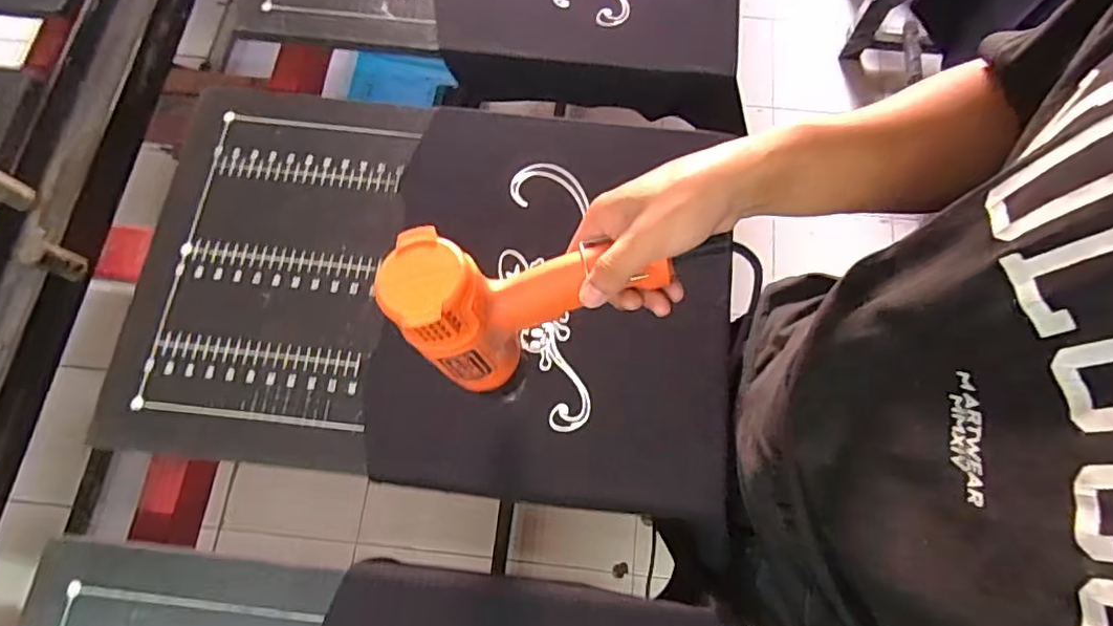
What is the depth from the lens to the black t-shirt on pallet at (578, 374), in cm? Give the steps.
Edges: (547, 117), (547, 506)
Real span across the line of sight ≈ 39.1 cm
Span in pixels = 506 - 117 = 389 px
Focal length ≈ 600 px
Depth = focal length × real span / span in pixels = 600 × 39.1 / 389 = 60.3 cm
